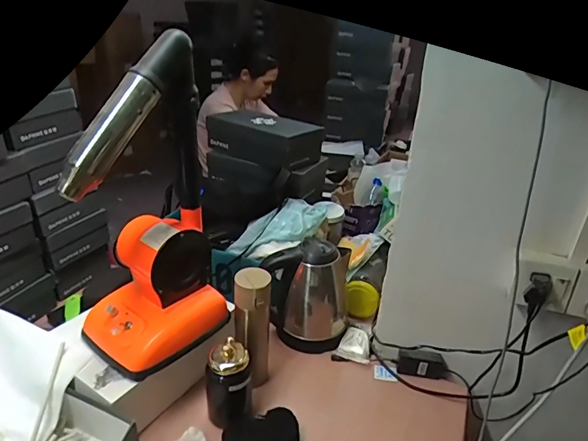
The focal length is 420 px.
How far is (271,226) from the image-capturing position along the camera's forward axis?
96.5cm

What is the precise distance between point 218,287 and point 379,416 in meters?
0.458

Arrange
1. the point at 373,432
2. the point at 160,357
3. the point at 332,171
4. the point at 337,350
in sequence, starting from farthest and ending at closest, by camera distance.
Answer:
the point at 332,171
the point at 337,350
the point at 373,432
the point at 160,357

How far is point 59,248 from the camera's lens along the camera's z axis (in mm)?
952

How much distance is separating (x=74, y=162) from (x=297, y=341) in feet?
1.871

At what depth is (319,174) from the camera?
1159 mm

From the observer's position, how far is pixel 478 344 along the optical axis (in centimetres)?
80.9

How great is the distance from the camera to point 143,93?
0.572 meters

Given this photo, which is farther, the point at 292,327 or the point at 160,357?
the point at 292,327

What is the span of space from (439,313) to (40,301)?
0.858 metres

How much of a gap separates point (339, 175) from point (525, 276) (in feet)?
3.842

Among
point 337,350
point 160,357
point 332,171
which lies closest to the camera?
point 160,357

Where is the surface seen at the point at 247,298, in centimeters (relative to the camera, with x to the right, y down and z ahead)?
(-7.9, 13.4, 72.4)

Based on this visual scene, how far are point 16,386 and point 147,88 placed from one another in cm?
52.7

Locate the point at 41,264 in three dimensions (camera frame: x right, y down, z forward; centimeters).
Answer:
(-55.6, 9.7, 93.1)

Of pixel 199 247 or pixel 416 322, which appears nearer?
pixel 199 247

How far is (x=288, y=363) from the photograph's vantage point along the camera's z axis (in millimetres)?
883

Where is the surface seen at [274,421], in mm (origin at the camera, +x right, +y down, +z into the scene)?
(-34, 339, 714)

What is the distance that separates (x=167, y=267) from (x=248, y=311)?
158 millimetres

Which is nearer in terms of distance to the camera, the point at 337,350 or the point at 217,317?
the point at 217,317

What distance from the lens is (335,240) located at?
46.93 inches

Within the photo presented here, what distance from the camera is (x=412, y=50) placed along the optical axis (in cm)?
188.5

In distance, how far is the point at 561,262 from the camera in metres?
0.699
